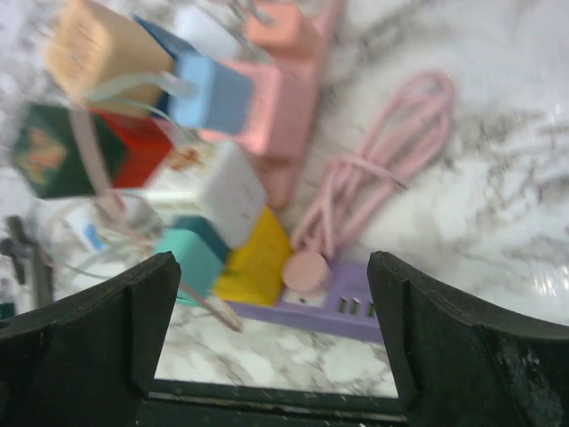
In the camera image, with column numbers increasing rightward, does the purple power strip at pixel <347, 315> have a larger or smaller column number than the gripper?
larger

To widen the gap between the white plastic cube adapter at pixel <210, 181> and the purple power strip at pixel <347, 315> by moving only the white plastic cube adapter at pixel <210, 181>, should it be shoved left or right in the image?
left

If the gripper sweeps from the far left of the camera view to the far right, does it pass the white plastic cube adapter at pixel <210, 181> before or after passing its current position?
before

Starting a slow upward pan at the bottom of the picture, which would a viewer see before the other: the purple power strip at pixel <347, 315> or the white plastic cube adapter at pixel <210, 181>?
the purple power strip

